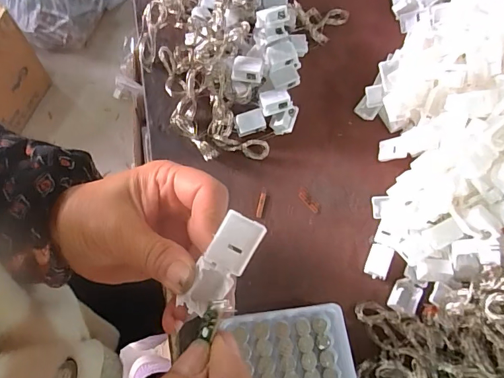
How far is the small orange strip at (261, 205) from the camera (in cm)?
36.4
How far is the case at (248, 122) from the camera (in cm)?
37.4
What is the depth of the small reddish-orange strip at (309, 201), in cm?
36.4
